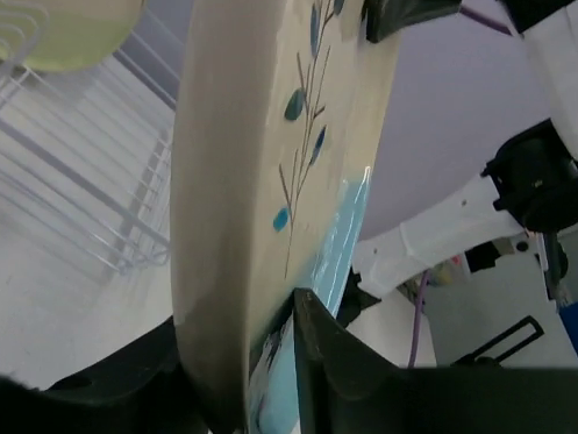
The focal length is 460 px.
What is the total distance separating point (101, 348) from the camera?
0.427 meters

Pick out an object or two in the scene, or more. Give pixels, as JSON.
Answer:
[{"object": "plate", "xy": [280, 136]}]

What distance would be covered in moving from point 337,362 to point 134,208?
50.9 centimetres

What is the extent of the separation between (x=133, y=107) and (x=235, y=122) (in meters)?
0.623

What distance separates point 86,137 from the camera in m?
0.540

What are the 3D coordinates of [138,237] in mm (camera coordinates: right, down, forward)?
(-178, 25, 533)

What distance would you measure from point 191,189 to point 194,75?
0.018 meters

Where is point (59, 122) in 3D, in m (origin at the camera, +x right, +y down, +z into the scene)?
(-0.265, -0.109, 0.520)

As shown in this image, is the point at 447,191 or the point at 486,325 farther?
the point at 486,325

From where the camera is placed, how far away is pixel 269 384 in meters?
0.120

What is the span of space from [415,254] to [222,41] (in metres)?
0.499

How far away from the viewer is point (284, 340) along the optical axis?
0.133m

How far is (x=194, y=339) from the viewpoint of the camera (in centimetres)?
8.5

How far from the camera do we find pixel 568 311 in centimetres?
219.8

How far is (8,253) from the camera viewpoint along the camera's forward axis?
0.400 m

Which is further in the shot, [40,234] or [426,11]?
[40,234]

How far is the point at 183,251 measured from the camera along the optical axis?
0.259 ft

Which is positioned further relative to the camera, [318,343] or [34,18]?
[34,18]
